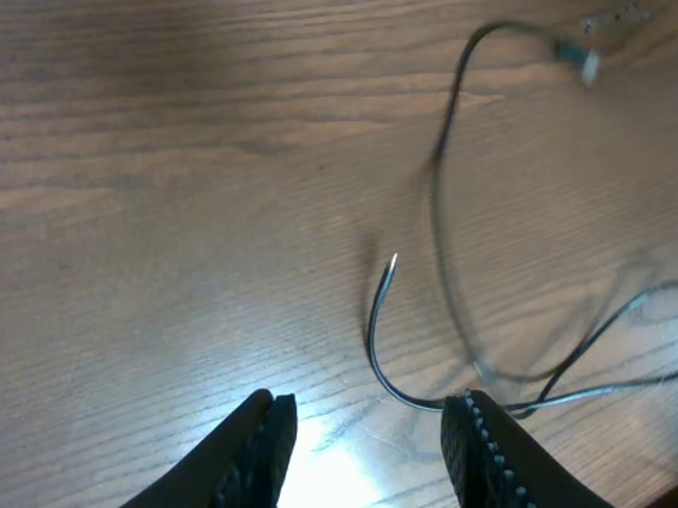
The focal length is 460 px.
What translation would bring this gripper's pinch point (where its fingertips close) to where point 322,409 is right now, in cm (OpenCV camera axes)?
(-1.6, 7.1, 21.5)

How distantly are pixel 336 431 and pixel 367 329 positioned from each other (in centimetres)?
7.2

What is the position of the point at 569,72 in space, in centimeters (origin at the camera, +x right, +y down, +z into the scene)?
(19.5, -15.4, 37.3)

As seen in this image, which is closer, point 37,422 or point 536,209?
point 37,422

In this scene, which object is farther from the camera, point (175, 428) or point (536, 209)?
point (536, 209)

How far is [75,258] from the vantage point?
27.7 centimetres

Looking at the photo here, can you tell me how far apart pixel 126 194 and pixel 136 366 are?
0.341 feet

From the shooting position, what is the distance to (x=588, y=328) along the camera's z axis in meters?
0.367

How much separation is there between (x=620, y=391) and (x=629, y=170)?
7.60 inches

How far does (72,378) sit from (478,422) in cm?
26.6

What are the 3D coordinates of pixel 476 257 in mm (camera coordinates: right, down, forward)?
(105, 3, 343)

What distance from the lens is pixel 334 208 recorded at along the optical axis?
0.317 meters

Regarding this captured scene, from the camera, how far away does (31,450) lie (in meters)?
0.268

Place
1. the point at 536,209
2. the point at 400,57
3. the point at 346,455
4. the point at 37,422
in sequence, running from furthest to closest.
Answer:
the point at 536,209 → the point at 400,57 → the point at 346,455 → the point at 37,422

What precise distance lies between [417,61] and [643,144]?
8.87 inches

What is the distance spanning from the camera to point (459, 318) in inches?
13.30

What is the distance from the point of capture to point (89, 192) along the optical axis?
0.921 feet

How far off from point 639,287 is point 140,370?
1.303 feet

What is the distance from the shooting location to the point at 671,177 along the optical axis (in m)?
0.397

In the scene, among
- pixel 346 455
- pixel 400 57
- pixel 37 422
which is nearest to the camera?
pixel 37 422

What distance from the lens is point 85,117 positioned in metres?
0.282

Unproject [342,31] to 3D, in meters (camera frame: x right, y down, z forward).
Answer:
(0.003, -0.157, 0.323)

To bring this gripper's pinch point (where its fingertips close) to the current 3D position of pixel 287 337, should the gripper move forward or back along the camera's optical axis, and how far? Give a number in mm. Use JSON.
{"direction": "forward", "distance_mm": 211}

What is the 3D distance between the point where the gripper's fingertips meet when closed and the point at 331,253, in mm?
224

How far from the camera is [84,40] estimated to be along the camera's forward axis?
283 millimetres

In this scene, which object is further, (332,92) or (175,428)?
(332,92)

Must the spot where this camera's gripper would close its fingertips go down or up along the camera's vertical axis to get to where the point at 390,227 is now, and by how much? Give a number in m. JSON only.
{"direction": "up", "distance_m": 0.053}
